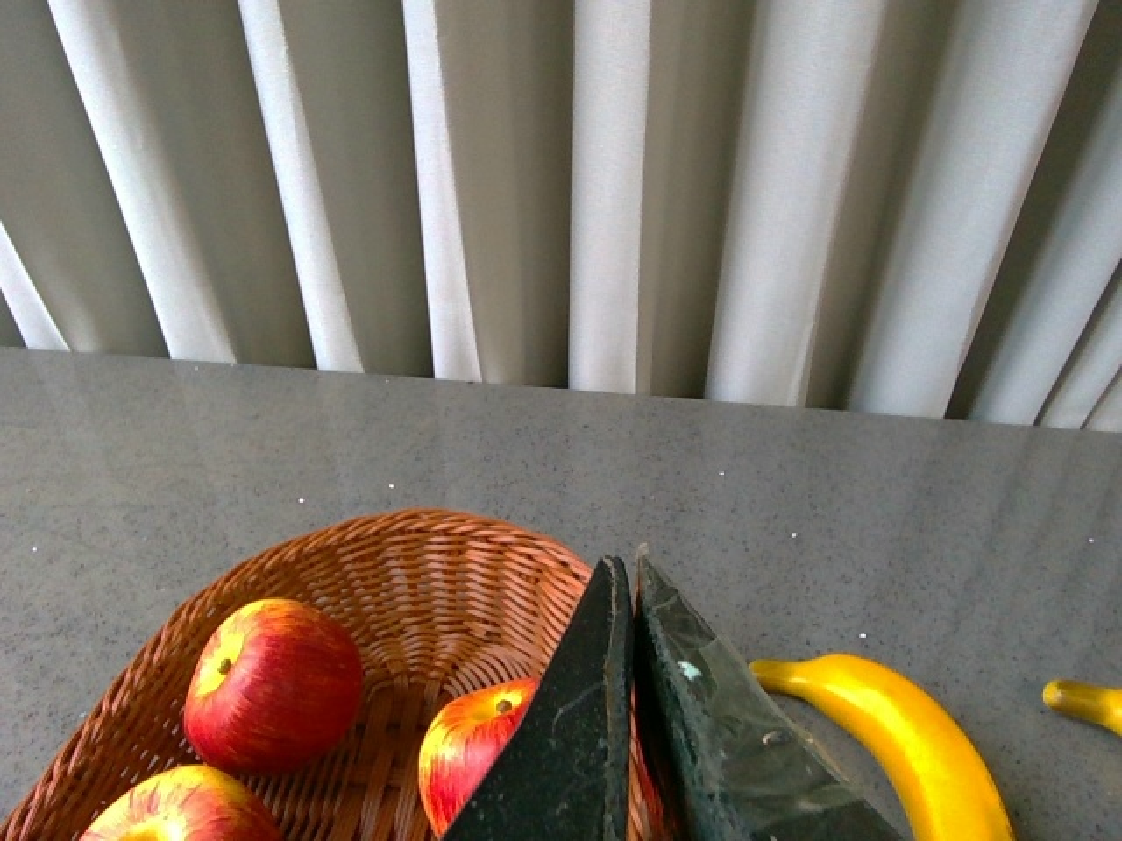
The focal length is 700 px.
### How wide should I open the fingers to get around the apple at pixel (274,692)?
Best guess: 2.9 inches.

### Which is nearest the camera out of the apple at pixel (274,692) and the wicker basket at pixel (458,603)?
The closer one is the apple.

